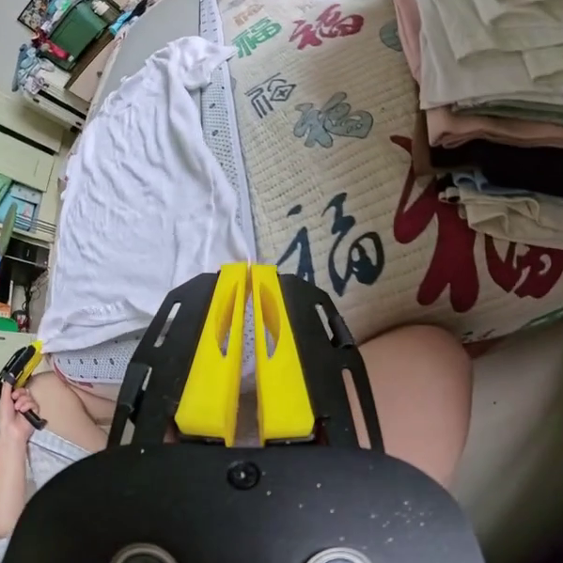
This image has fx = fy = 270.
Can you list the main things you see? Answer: I see a white garment laid out flat, a stack of folded clothes, a bedspread with Chinese characters, a person's legs and hand, and a black and yellow gripper.
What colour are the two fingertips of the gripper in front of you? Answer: The gripper's two fingertips are yellow.
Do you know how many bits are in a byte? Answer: Eight bits.
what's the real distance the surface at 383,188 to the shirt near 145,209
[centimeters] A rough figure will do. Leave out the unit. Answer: 38
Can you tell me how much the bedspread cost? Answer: I can't tell its price from a photo.
